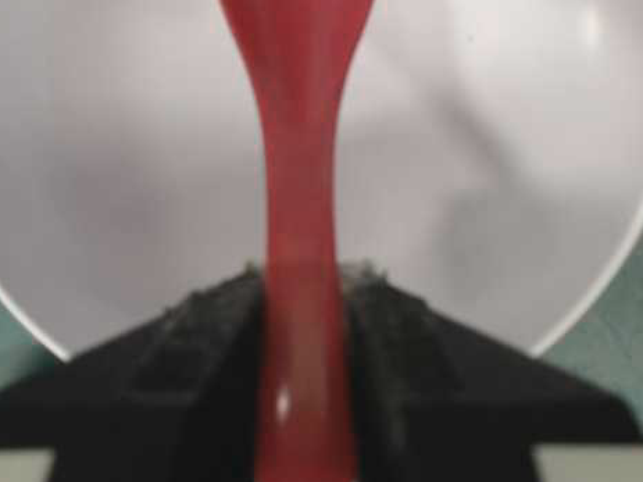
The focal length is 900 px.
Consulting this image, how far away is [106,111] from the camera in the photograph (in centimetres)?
23.3

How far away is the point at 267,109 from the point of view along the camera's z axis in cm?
16.4

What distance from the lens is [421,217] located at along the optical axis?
236 mm

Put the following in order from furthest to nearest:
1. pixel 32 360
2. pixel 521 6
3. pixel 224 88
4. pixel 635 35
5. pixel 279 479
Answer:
pixel 32 360 > pixel 224 88 > pixel 521 6 > pixel 635 35 > pixel 279 479

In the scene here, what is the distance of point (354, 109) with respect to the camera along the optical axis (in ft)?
0.78

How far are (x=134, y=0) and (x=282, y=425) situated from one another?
0.430 ft

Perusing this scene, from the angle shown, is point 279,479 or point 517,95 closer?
point 279,479

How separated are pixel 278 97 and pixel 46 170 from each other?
0.274 feet

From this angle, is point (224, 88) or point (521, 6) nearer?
point (521, 6)

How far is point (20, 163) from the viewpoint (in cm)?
21.5

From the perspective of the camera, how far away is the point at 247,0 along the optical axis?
0.17m

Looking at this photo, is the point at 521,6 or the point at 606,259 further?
the point at 521,6

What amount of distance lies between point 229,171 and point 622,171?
105mm

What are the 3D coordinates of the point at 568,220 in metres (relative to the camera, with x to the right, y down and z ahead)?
(0.054, -0.005, 0.199)

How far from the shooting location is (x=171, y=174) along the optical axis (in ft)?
0.79

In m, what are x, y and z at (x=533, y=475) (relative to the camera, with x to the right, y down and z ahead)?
(0.017, 0.019, 0.074)

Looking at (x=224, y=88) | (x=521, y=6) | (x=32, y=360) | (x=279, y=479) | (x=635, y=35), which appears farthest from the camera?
(x=32, y=360)

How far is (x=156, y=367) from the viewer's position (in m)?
0.10

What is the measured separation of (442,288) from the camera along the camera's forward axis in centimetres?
22.5

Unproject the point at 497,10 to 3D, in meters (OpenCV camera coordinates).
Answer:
(0.042, -0.055, 0.214)

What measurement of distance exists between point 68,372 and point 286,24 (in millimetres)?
88

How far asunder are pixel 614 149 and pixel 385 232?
0.229ft

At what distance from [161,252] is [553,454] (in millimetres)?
173
